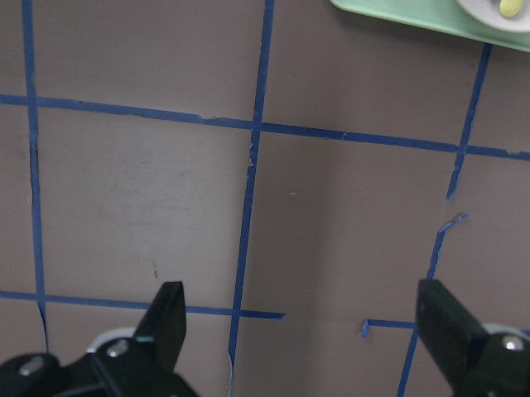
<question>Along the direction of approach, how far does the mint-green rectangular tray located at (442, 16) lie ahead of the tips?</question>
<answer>About 29.3 cm.</answer>
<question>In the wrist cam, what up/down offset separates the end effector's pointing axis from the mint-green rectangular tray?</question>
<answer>Around 17.4 cm up, I think.</answer>
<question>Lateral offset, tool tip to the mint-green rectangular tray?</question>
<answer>Roughly 16.2 cm to the right for the mint-green rectangular tray.</answer>
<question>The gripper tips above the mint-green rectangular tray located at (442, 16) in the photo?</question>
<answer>No.</answer>
